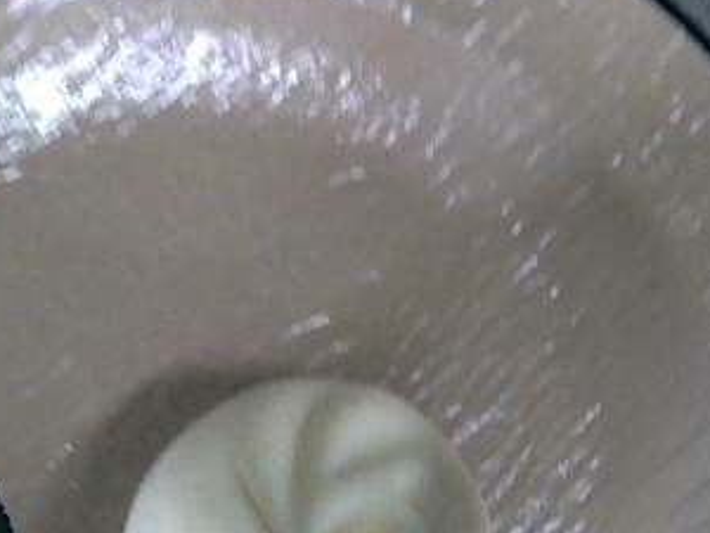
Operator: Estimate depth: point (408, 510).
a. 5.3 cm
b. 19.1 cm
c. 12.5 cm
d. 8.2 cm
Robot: c
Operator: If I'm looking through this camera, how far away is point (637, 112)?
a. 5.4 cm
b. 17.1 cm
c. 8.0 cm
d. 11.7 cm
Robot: b
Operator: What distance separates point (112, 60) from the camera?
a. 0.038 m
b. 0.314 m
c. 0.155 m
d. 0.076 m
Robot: c
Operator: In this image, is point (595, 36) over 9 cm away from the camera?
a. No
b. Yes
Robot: b
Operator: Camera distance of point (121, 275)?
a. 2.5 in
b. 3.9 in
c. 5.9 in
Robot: c
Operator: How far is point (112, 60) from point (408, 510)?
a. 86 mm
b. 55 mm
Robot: a
